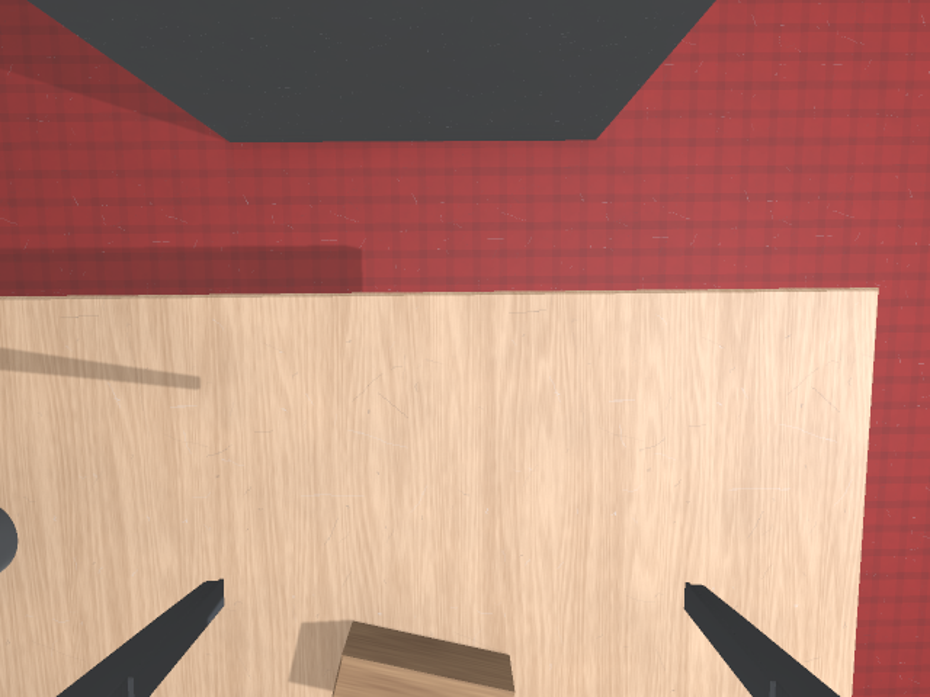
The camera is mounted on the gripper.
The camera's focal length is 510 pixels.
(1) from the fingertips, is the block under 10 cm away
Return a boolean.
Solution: False
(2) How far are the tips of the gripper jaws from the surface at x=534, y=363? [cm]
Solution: ~19.3 cm.
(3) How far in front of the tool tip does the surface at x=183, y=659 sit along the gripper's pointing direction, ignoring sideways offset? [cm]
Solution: ~19.1 cm.
